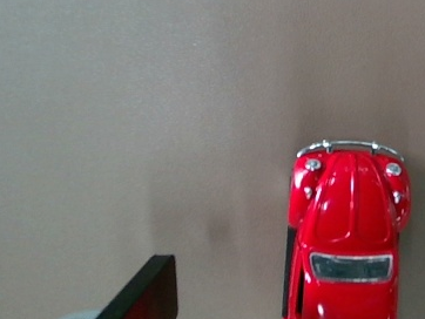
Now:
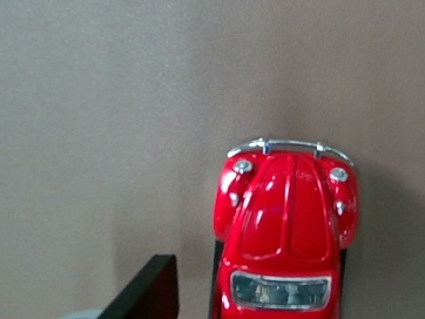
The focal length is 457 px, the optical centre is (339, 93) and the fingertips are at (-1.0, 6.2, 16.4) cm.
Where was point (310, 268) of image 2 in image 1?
[374, 248]
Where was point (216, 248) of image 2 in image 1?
[289, 233]
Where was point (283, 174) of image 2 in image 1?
[347, 170]
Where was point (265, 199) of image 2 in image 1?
[334, 192]
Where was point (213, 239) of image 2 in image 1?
[286, 226]
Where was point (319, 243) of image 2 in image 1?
[381, 227]
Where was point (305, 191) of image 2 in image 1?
[367, 184]
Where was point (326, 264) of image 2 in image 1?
[388, 244]
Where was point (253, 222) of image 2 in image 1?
[324, 211]
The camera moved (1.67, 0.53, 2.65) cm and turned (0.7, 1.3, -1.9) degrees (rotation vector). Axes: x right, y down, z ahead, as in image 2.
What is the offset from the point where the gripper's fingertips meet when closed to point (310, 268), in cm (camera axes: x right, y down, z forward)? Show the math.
Match in image 1: (374, 248)
Lens distortion: small
With the camera's turn undone = (374, 248) rotated by (-0.7, -1.3, 1.9) degrees = (358, 255)
Shift in x = 358 − 310 = 48 px
Pixels from centre = 358 − 339 = 19 px
Depth = (focal length × move right − pixels from centre × move ahead) / shift = (457 × 1.67 − 19 × 2.65) / 48 = (763.19 − 50.35) / 48 = 712.84 / 48 = 14.9 cm
Right of the camera = (x − centre x) × depth / focal length = (310 − 339) × 14.9 / 457 = -0.9 cm
Down from the camera = (y − centre y) × depth / focal length = (268 − 93) × 14.9 / 457 = 5.7 cm
From the fingertips = (right, down, depth) − fingertips = (-0.9, 5.7, 14.9) − (-1.0, 6.2, 16.4) = (0.1, -0.5, -1.5) cm
Is that point where the fingertips would close? yes
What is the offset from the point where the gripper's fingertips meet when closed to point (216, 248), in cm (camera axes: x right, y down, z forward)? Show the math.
Match in image 1: (289, 233)
Lens distortion: small
With the camera's turn undone = (289, 233) rotated by (-0.7, -1.3, 1.9) degrees = (274, 238)
Shift in x = 274 − 216 = 58 px
Pixels from centre = 274 − 339 = -65 px
Depth = (focal length × move right − pixels from centre × move ahead) / shift = (457 × 1.67 − (-65) × 2.65) / 58 = (763.19 − (-172.25)) / 58 = 935.44 / 58 = 16.1 cm
Right of the camera = (x − centre x) × depth / focal length = (216 − 339) × 16.1 / 457 = -4.3 cm
Down from the camera = (y − centre y) × depth / focal length = (248 − 93) × 16.1 / 457 = 5.5 cm
From the fingertips = (right, down, depth) − fingertips = (-4.3, 5.5, 16.1) − (-1.0, 6.2, 16.4) = (-3.3, -0.7, -0.3) cm
Is that point where the fingertips would close? maybe
